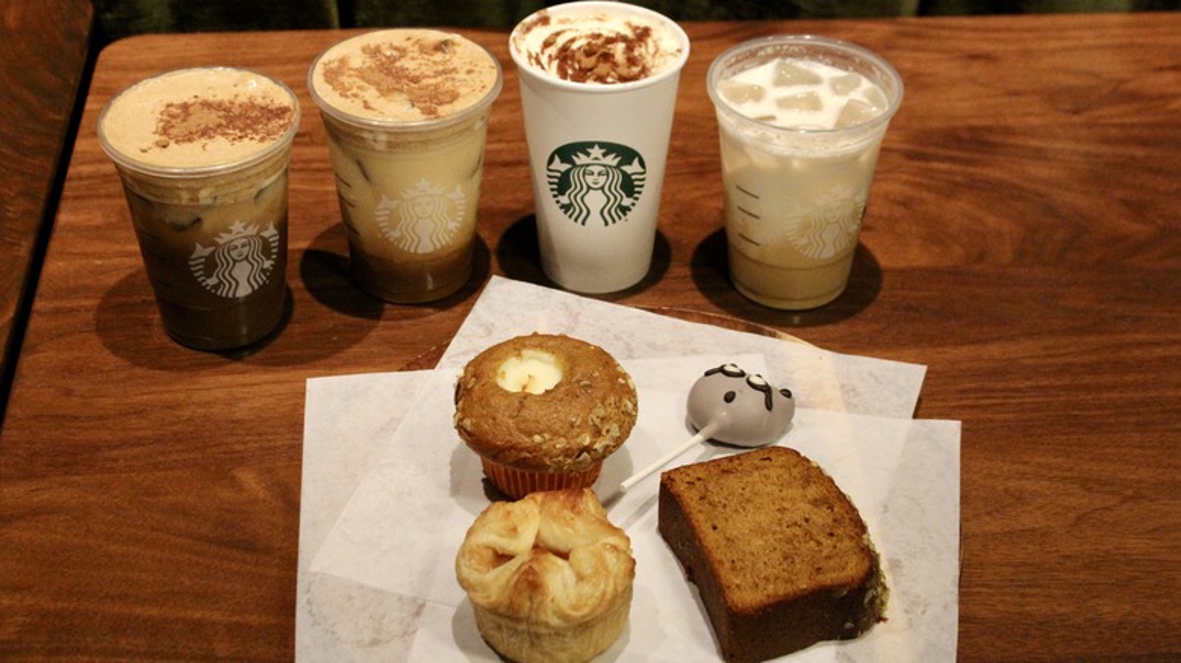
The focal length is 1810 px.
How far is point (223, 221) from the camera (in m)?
0.87
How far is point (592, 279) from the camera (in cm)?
96.8
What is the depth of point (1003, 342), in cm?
93.9
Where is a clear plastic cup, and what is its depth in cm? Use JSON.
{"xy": [798, 159], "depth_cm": 89.6}
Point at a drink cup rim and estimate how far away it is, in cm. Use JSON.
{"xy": [206, 168], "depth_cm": 83.8}
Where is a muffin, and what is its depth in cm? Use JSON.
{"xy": [544, 412], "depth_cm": 82.6}
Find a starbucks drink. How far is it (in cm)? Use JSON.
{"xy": [208, 197], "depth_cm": 85.3}
